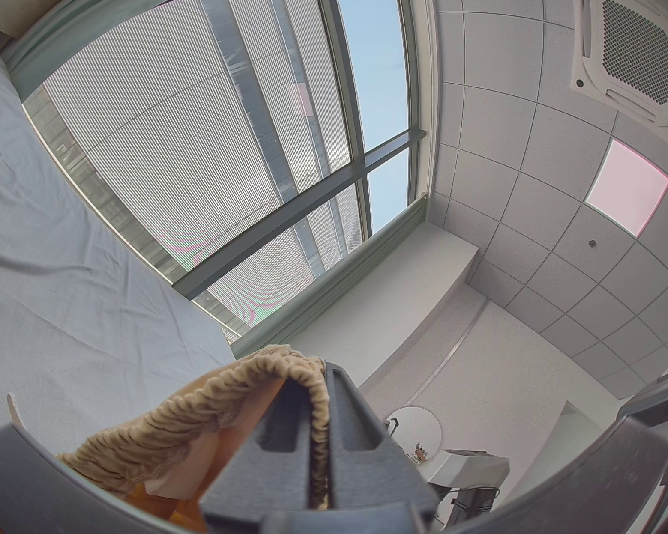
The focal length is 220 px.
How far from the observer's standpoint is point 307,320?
2.107 metres

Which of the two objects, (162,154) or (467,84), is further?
(467,84)

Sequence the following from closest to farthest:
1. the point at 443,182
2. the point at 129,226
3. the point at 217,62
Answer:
the point at 217,62, the point at 129,226, the point at 443,182

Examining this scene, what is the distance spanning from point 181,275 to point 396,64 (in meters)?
2.426

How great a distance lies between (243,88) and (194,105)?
0.283 meters

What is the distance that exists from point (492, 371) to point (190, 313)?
3154 millimetres

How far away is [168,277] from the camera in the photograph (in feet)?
3.851

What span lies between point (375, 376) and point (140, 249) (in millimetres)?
2172

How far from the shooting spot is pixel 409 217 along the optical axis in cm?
249.6

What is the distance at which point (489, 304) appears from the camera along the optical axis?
276.6 cm

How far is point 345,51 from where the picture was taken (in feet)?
3.521

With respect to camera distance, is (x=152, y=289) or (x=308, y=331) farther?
(x=308, y=331)

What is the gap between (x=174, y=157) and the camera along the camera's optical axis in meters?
0.862

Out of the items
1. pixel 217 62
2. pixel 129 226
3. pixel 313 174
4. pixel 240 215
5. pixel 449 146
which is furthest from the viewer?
pixel 449 146

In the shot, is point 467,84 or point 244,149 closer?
point 244,149

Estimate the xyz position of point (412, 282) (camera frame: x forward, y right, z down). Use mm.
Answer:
(2353, 851, 172)

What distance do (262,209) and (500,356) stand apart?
315.0 centimetres

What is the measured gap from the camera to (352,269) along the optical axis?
219.0 centimetres

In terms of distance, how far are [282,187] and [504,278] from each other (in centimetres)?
271.2

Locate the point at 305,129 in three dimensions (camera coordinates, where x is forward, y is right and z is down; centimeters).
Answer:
(129.4, -17.7, -90.9)

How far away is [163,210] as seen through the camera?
960 millimetres

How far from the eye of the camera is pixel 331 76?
1185mm

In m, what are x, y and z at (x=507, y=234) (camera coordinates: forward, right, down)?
(2.008, 1.845, -0.313)
